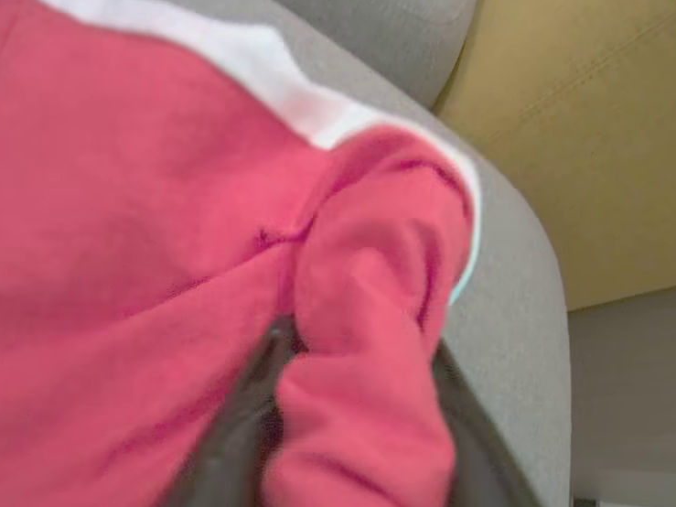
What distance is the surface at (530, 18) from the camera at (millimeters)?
378 millimeters

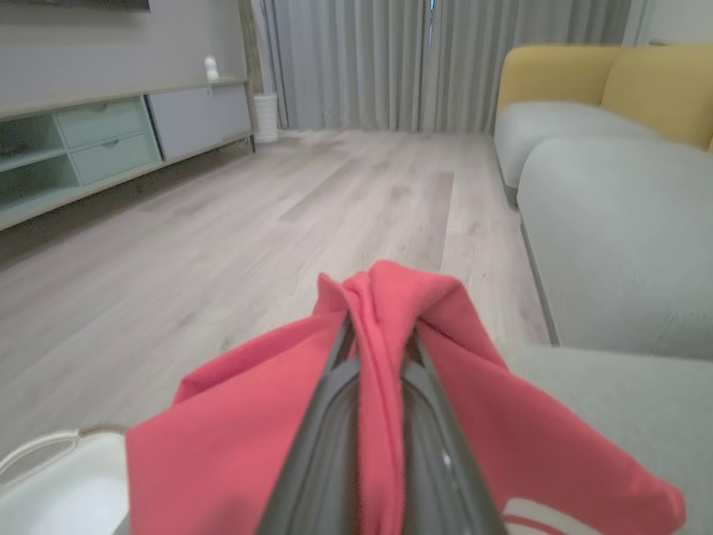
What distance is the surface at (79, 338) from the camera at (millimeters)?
961 millimeters

